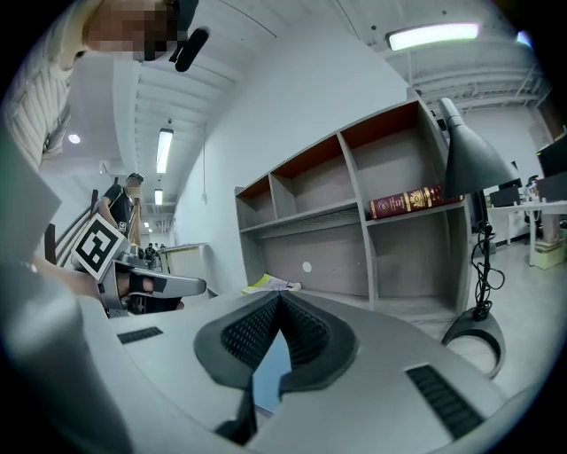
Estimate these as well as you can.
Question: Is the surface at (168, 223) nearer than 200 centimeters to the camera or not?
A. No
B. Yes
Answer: A

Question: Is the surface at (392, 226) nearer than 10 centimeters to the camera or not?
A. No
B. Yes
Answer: A

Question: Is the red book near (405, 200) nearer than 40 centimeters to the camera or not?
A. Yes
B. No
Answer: A

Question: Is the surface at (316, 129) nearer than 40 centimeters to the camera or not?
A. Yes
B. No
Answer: B

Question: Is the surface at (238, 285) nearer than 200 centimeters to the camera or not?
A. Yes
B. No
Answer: A

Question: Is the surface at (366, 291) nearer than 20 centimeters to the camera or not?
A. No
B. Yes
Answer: A

